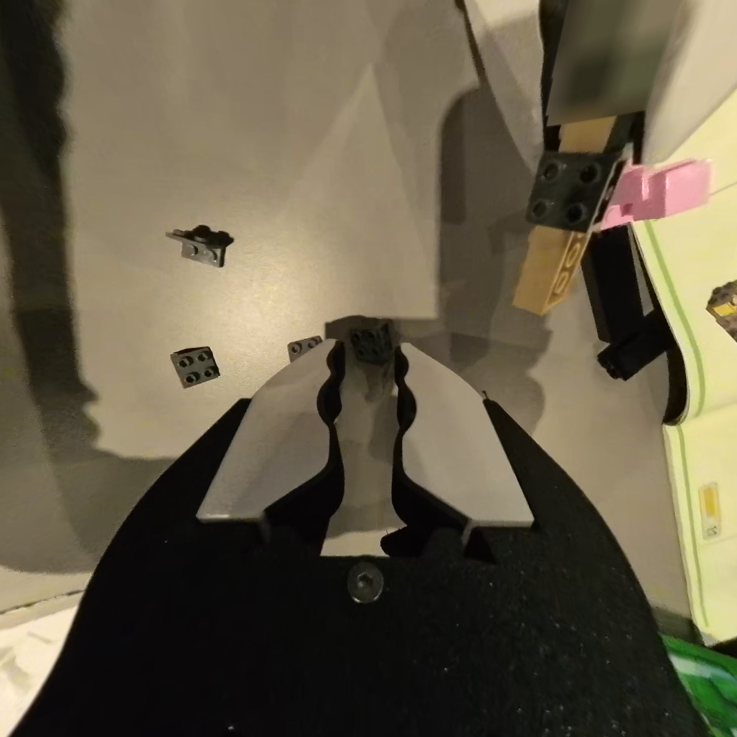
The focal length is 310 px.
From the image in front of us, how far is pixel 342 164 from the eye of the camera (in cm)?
12.4

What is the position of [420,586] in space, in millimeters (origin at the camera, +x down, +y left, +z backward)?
(35, -8, -49)

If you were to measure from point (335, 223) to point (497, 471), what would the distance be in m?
0.113

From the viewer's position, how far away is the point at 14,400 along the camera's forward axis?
0.523 feet

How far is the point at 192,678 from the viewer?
0.132 feet

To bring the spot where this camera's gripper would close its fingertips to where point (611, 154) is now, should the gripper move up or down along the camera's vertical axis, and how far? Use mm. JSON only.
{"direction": "up", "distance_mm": 36}

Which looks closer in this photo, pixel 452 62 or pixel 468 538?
pixel 468 538

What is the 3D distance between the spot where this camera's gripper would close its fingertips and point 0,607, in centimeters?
31.9

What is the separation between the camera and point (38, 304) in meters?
0.142

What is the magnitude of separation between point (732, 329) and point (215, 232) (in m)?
0.225

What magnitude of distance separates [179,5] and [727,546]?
0.386m

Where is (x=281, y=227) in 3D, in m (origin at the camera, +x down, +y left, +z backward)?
(-0.060, 0.037, -0.132)

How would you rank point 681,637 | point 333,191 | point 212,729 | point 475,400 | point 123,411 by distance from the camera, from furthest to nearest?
point 681,637 → point 123,411 → point 333,191 → point 475,400 → point 212,729

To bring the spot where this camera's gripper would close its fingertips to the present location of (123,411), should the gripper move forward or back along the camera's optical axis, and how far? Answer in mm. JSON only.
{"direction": "forward", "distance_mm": 19}

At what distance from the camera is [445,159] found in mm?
124

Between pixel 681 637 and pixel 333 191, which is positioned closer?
pixel 333 191

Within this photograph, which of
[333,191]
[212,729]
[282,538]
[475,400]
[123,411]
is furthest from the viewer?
[123,411]

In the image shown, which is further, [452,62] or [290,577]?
[452,62]

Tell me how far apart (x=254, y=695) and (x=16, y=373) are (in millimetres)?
202

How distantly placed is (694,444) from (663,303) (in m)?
0.092

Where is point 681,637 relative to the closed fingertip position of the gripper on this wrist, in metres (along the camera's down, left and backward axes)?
(0.211, -0.235, -0.089)

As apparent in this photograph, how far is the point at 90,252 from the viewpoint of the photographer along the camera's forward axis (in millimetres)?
135

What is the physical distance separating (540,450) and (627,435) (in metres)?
0.136

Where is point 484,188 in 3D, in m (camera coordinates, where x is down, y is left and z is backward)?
(-0.074, -0.048, -0.127)

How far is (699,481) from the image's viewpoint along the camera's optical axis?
17.7 centimetres

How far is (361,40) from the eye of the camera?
0.110m

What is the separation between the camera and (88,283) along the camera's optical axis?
139 millimetres
